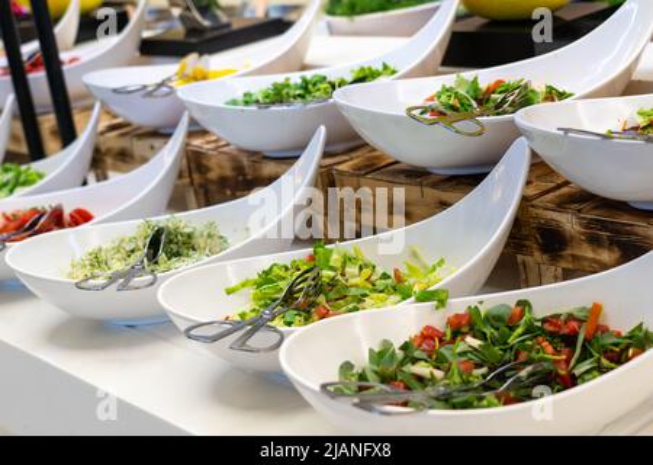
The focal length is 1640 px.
Prompt: Which of these is closer to the viewer: the salad greens pile seen at (344,284) or the metal salad tongs seen at (433,394)?
(1) the metal salad tongs
(2) the salad greens pile
Response: 1

Prompt: Tell me the distance from the camera to the white ceramic dish seen at (425,236).
(1) 3.79 m
(2) 1.75 m
(3) 0.81 m
Response: 2

Prompt: From where this photo was taken, how far away is the spot at pixel (92,233)?
(1) 0.66 m
(2) 1.89 m
(3) 3.20 m
(4) 1.12 m
Response: 2

Prompt: What distance is the spot at pixel (592,224) from the camera at?
(1) 0.96 m
(2) 4.89 m
(3) 1.65 m
(4) 2.85 m
Response: 3

Prompt: What is the true 3D distance from the metal salad tongs seen at (433,394) to the white ceramic dish seen at (425,236)?
(1) 0.39 m
(2) 0.06 m
(3) 0.11 m
(4) 0.21 m
Response: 1

Prompt: How far back from the lens is the spot at pixel (614,321)?
(1) 1.52 m
(2) 2.70 m
(3) 0.86 m
Response: 1

Prompt: How far away does the spot at pixel (571,198) sit from the point where this was shot?
(1) 2.89 m
(2) 1.72 m
Response: 2

